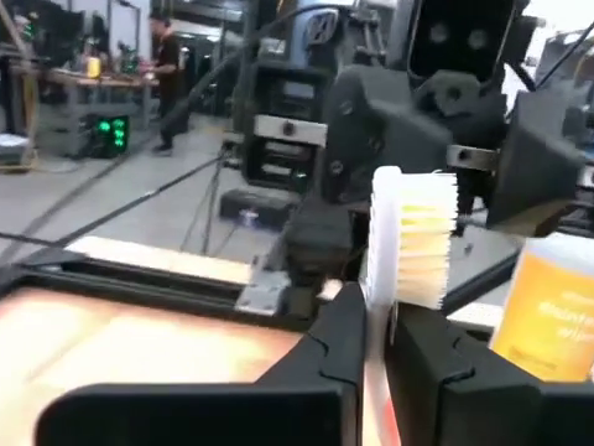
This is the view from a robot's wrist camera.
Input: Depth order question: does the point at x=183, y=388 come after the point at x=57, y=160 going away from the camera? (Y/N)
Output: N.
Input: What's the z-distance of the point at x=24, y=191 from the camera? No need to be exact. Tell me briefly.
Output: 330 centimeters.
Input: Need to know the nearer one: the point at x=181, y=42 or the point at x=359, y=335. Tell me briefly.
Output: Looks like the point at x=359, y=335.
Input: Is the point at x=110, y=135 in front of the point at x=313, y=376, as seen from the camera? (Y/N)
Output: N.
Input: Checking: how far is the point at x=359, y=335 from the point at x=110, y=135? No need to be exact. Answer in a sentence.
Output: My estimate is 498 centimeters.
